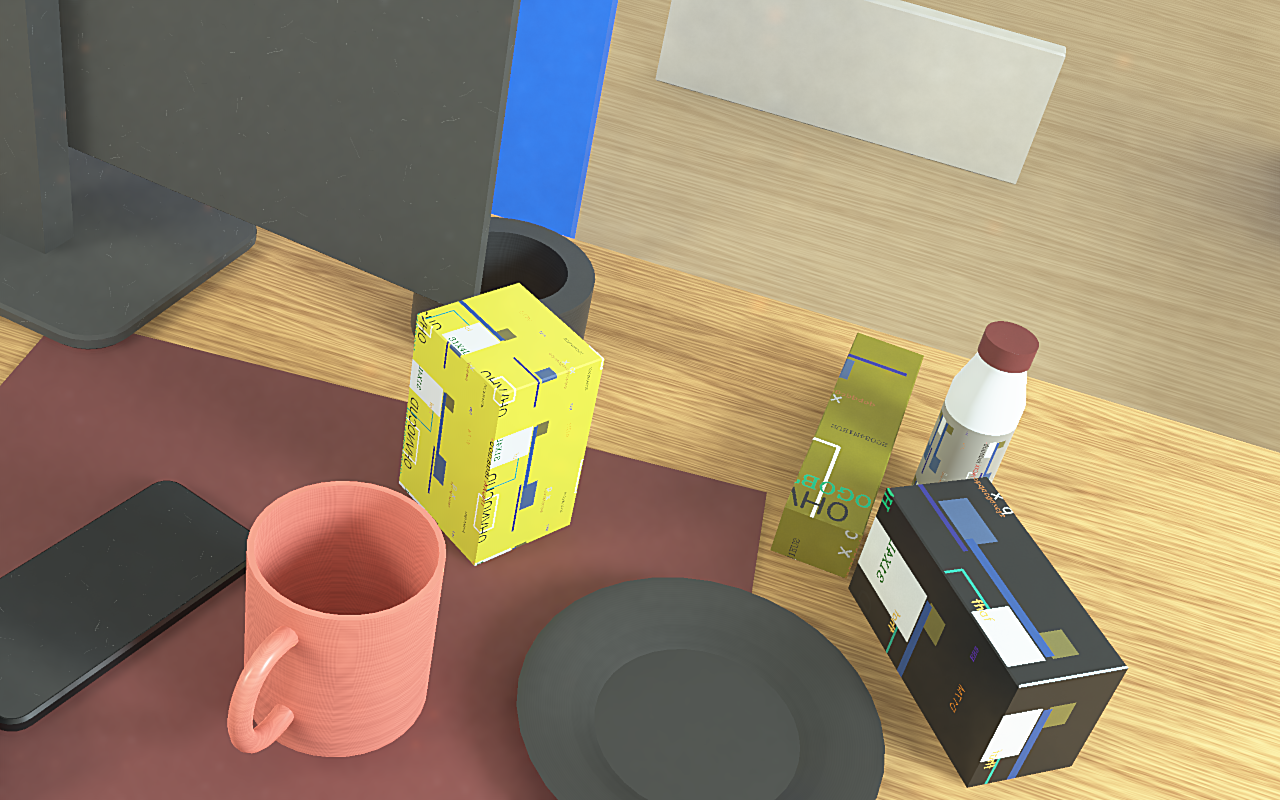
Going straight from the phone at (x=109, y=594) to the mug at (x=333, y=657) covers 148mm.
The estimated distance from the box at (x=983, y=630) to pixel (x=440, y=42) is 388mm.
Measured point to point, pixel (x=1187, y=192) and pixel (x=986, y=232) are 577mm apart.
The vector from pixel (x=922, y=104) to pixel (x=432, y=365) has a length of 2334mm.
In the depth comparison of pixel (x=1187, y=192) and the mug at (x=333, y=657), the closer one is the mug at (x=333, y=657).
The picture puts the box at (x=983, y=630) at a depth of 695mm.
